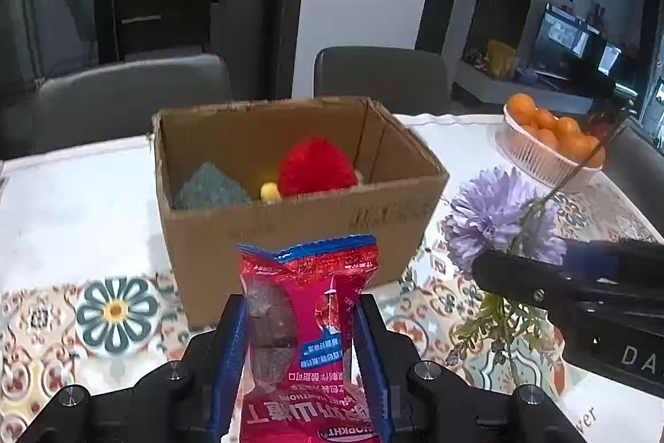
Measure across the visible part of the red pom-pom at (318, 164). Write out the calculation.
Physical size ~ 6.9 cm
Opposite edges: (278, 171), (349, 159)
Size in pixels = sqrt((349 - 278)**2 + (171 - 159)**2) = 72 px
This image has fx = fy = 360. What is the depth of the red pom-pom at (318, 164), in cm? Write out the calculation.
Depth = focal length * physical size / size in pixels = 360 * 6.9 / 72 = 34.5 cm
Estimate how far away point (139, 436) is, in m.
0.05
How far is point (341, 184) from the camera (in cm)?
32.9
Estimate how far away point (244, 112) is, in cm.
33.5
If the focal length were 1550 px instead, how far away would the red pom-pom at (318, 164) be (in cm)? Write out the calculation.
Depth = focal length * physical size / size in pixels = 1550 * 6.9 / 72 = 148.5 cm
